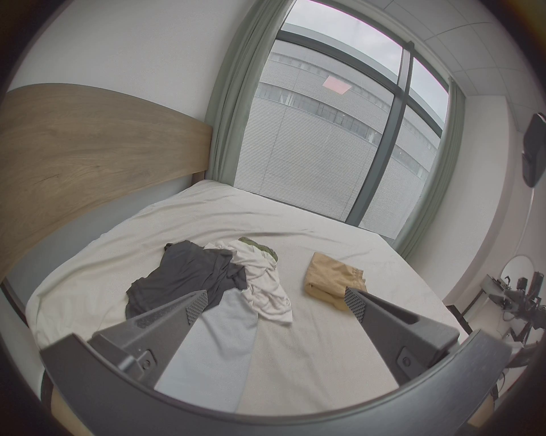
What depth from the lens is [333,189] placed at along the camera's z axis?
56.16 inches

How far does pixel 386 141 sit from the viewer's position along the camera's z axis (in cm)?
115.6

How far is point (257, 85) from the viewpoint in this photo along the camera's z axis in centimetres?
94.4

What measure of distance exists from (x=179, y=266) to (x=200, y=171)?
105.8 centimetres

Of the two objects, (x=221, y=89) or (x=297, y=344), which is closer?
(x=297, y=344)

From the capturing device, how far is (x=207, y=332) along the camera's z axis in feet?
0.81

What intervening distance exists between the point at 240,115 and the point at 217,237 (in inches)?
39.10

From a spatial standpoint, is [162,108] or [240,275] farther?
[162,108]

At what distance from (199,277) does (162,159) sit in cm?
65.1

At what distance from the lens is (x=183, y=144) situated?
29.78 inches

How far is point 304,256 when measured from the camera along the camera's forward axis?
672 millimetres

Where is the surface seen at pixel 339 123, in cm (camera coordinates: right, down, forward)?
(63.5, -89.2, 116.7)

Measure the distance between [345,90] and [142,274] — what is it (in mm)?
1882

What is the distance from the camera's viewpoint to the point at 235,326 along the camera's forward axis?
292mm

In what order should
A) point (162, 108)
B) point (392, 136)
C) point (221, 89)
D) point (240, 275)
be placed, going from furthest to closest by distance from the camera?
point (392, 136) → point (221, 89) → point (162, 108) → point (240, 275)

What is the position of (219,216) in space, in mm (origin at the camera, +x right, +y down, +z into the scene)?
(-274, -7, 738)

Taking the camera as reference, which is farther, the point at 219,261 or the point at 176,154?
the point at 176,154

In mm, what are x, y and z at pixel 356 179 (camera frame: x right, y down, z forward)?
(885, -405, 1390)

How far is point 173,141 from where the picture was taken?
654mm

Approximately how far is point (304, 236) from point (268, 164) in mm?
809

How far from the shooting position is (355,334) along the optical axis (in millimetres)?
351

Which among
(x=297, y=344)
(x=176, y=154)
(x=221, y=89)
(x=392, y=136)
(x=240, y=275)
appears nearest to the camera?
(x=297, y=344)

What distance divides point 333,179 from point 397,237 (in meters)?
1.10
